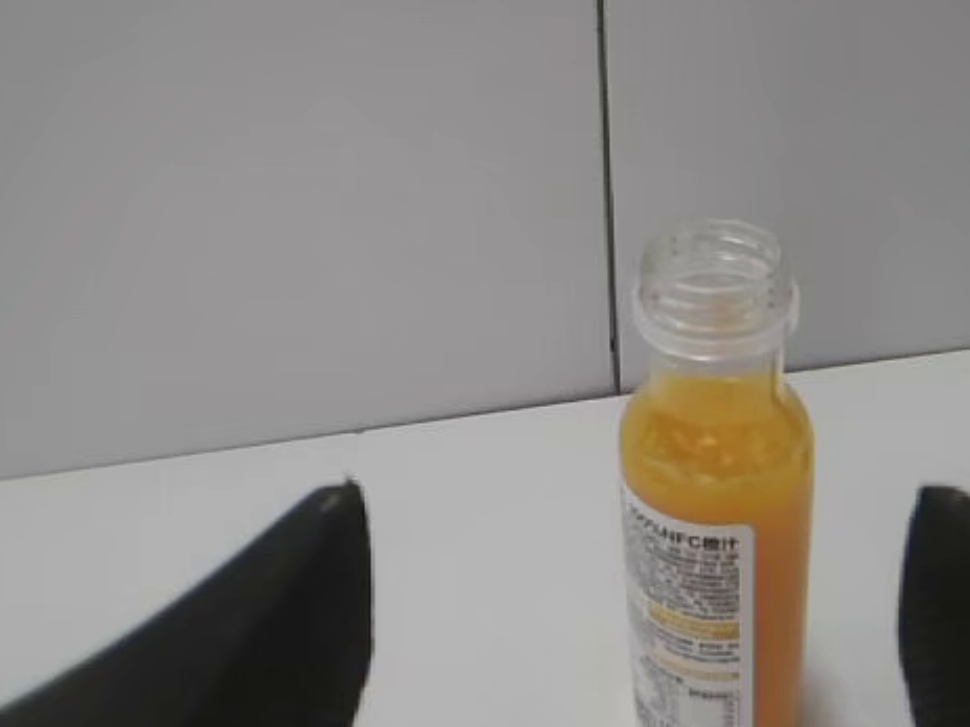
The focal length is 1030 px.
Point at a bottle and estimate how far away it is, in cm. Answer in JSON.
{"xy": [715, 434], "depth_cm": 25.1}
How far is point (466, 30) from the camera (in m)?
0.397
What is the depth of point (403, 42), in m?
0.396
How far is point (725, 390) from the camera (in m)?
0.247
